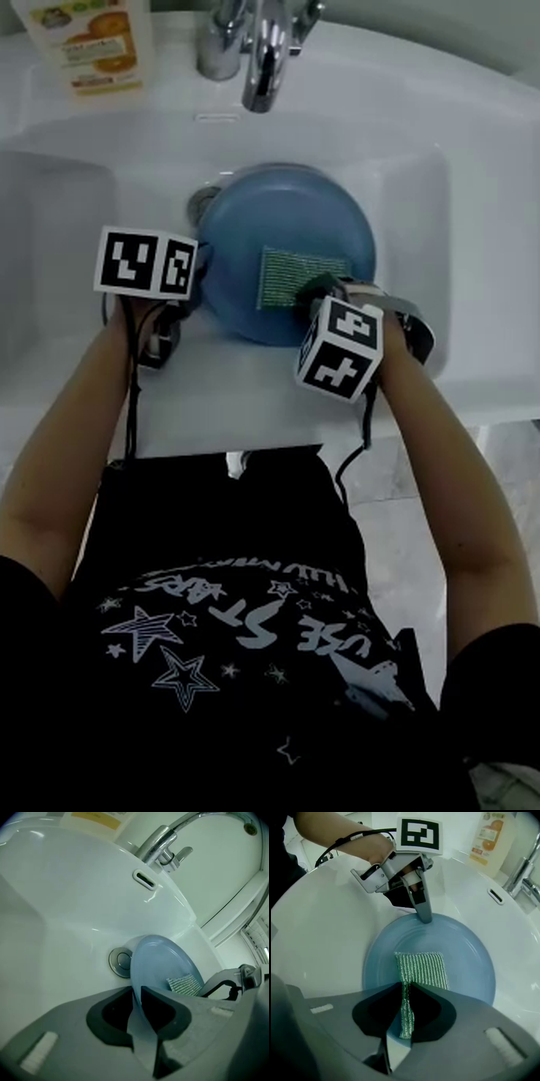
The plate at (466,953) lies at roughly 14.9 cm from the camera.
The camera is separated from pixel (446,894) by 24.1 cm.
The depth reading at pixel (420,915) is 14.3 cm.
